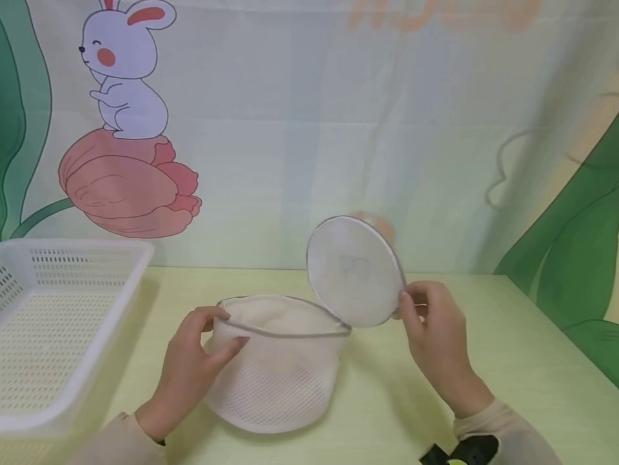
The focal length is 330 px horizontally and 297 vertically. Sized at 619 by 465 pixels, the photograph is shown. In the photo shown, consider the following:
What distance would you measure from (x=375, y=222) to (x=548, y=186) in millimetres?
308

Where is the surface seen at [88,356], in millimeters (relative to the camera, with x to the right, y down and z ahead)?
(-245, 153, 351)

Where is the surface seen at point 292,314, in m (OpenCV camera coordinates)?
(-0.025, 0.135, 0.492)

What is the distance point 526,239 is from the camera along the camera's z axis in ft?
2.315

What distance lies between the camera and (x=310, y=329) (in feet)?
1.527

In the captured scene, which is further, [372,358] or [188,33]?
[372,358]

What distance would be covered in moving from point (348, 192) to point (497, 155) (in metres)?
0.263

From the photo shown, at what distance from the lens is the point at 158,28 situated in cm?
43.6

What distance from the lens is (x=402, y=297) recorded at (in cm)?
39.7

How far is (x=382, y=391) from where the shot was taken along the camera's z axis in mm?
467

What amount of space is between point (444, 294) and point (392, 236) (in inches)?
12.57

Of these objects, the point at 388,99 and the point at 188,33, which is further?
the point at 388,99

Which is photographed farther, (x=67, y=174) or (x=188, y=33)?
(x=67, y=174)

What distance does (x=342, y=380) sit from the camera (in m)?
0.473

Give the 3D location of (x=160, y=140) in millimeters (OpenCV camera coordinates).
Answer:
(-242, -165, 524)

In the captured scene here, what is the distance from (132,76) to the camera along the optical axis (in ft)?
1.515

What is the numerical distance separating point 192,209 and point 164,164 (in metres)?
0.101

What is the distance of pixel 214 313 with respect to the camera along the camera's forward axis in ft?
1.265

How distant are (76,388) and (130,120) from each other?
41.3 cm

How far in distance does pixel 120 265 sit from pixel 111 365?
20.7cm

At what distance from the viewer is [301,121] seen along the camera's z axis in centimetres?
53.9
